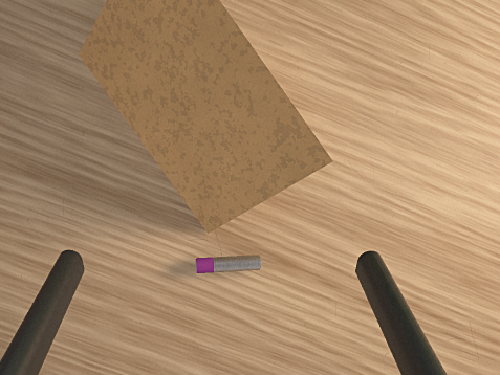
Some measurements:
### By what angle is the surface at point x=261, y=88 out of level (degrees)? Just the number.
50

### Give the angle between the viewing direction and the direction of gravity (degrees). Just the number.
11

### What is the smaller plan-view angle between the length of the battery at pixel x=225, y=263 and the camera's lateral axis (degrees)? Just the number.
3

